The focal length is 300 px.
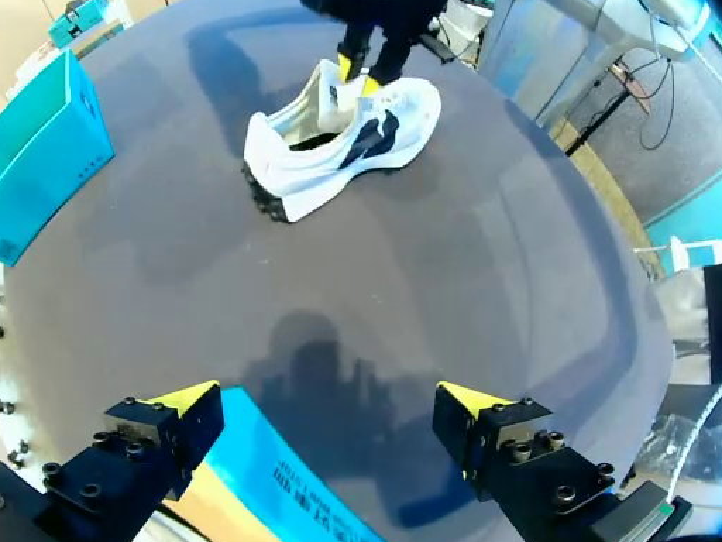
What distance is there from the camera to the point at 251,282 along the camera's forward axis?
0.998 feet

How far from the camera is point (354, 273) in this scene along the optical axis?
1.056 feet

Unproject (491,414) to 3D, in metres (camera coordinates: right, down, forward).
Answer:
(0.039, 0.041, 0.075)

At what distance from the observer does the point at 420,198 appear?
36.1 centimetres

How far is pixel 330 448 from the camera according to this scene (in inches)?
10.43

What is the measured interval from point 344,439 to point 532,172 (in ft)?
1.514

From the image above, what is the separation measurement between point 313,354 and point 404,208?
0.653 feet

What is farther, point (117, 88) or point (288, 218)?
point (117, 88)

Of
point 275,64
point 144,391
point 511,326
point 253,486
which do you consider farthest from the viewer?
point 275,64

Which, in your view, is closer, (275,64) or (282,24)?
(275,64)

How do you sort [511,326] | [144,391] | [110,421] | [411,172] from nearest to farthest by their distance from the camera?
[110,421] < [144,391] < [511,326] < [411,172]

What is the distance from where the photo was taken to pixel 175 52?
1.367 ft

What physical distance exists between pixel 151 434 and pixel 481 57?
1.113 metres

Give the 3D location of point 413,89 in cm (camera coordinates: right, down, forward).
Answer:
(7.1, -22.4, 31.9)

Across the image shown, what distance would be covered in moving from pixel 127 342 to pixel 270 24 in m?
0.663

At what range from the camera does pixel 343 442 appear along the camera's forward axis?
268 millimetres

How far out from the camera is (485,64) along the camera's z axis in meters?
0.725

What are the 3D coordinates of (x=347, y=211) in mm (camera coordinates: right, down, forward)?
(-15, -70, 342)

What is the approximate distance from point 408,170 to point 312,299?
0.680 feet

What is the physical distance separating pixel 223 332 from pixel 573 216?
1.748 feet

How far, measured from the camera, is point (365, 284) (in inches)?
12.59

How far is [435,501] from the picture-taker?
257 millimetres
